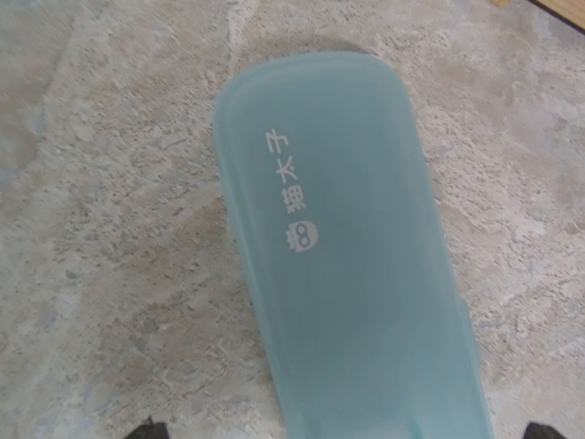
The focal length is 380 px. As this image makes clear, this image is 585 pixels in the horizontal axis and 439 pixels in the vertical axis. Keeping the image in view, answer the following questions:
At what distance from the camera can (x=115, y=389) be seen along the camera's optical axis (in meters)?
0.131

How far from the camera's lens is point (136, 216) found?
0.136 metres

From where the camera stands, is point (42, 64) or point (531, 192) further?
point (531, 192)

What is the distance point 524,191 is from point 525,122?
0.101 ft

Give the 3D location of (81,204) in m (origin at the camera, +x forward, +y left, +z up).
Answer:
(0.133, 0.066, 0.005)

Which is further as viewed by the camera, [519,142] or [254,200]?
[519,142]

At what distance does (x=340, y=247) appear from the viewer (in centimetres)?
13.2

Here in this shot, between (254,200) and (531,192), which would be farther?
(531,192)

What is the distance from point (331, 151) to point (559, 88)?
0.130 metres

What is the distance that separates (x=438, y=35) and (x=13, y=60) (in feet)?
0.509

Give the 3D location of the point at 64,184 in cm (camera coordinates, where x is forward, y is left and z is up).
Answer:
(13.3, 7.0, 1.0)

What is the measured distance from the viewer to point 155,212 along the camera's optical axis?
137mm

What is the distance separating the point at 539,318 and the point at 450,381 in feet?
0.202

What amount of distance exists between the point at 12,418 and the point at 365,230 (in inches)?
4.71

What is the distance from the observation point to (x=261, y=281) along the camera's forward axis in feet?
0.412

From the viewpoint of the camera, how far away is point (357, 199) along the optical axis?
135 mm

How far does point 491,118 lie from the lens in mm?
164

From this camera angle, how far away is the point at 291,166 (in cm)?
13.0

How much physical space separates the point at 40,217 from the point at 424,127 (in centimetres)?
14.1

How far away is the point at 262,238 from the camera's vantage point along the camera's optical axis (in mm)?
126

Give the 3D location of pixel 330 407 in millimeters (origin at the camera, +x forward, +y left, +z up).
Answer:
(126, -13, -58)
